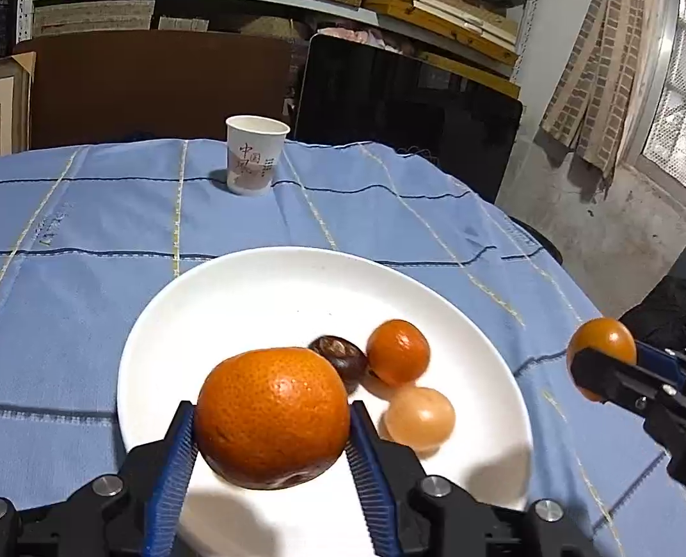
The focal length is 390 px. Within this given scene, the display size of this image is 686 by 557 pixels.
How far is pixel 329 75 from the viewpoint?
1152 mm

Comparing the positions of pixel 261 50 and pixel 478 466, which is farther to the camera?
pixel 261 50

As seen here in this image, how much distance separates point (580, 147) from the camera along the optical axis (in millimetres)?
1273

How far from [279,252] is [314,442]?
0.22 metres

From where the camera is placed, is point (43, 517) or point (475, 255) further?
point (475, 255)

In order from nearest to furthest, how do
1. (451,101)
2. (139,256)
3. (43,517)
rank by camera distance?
1. (43,517)
2. (139,256)
3. (451,101)

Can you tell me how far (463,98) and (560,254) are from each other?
28.73 inches

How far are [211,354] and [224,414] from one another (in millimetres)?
147

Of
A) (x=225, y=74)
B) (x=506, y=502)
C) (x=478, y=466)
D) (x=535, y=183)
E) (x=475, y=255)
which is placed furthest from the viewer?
(x=535, y=183)

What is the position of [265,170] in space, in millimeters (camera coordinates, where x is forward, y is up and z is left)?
(432, 124, 85)

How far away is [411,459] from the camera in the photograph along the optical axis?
8.7cm

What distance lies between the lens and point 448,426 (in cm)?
21.9

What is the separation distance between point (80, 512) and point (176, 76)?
1.27 meters

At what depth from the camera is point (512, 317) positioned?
14.43 inches

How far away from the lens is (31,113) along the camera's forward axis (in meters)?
0.84

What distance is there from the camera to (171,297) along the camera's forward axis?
0.748 feet

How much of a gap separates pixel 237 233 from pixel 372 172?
291 mm

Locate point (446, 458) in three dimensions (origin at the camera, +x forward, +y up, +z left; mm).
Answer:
(226, -111, -70)

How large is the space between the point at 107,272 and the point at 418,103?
4.311 ft

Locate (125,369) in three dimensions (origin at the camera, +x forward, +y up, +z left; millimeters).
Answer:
(172, -45, 109)

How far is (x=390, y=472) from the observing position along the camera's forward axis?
3.15 inches

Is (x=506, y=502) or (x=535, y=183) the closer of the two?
(x=506, y=502)

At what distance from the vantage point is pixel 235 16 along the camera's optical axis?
1073 mm
